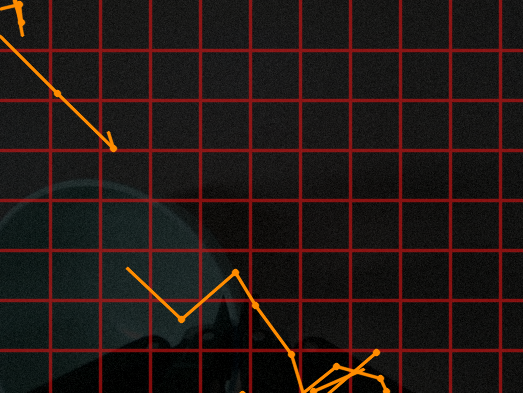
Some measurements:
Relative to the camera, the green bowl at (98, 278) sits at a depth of 18.3cm.
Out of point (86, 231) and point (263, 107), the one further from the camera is point (263, 107).
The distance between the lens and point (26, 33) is 22.3cm.
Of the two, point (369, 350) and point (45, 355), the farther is point (369, 350).
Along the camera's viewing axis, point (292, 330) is 22.6cm out.
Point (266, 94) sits 19.9cm from the camera.
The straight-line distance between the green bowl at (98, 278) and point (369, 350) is 18.2cm.
